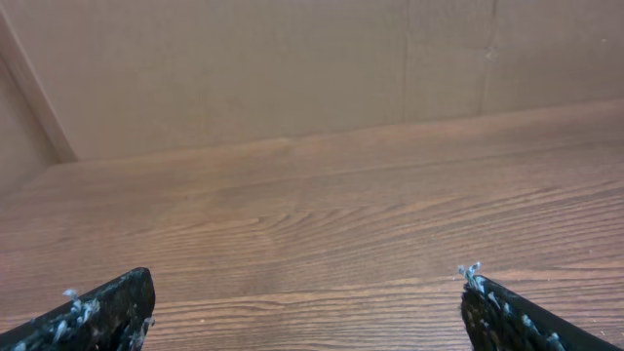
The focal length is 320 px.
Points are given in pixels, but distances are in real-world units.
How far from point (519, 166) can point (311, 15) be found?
39.3 centimetres

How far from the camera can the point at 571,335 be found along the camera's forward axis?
0.06 m

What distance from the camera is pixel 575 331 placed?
0.06 m

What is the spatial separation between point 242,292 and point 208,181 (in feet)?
0.81

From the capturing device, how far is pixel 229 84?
1.885 feet

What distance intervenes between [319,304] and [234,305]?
8.0 centimetres

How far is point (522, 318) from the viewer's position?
0.07 meters

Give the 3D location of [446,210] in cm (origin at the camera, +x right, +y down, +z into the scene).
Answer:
(15.7, 4.1, 37.5)

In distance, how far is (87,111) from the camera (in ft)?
1.96

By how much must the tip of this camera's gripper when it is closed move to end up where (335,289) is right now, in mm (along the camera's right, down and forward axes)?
(22, 73, 202)

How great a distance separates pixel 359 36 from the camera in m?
0.54

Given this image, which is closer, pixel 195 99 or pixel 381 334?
pixel 381 334

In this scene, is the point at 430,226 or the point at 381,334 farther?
the point at 430,226

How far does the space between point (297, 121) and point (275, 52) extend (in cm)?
13.1

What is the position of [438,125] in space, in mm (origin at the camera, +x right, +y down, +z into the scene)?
(230, -93, 583)

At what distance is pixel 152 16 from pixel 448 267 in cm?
57.3

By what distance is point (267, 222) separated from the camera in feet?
1.30

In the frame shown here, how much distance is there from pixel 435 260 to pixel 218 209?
0.28 m

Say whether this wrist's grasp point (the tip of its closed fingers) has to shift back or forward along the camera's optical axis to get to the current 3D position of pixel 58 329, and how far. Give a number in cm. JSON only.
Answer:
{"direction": "back", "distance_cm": 3.4}

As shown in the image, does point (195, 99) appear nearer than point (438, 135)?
No

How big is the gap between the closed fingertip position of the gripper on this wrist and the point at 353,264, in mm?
236

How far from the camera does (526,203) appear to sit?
1.207ft

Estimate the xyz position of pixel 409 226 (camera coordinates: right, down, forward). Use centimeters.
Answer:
(11.0, 5.8, 35.9)

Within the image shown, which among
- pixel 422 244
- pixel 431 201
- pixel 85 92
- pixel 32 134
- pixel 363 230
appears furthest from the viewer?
pixel 32 134

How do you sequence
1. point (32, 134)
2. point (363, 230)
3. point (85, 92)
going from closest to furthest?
1. point (363, 230)
2. point (85, 92)
3. point (32, 134)

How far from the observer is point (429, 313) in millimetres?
264

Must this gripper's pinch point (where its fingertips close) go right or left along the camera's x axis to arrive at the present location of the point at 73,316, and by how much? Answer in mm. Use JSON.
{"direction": "left", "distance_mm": 48}
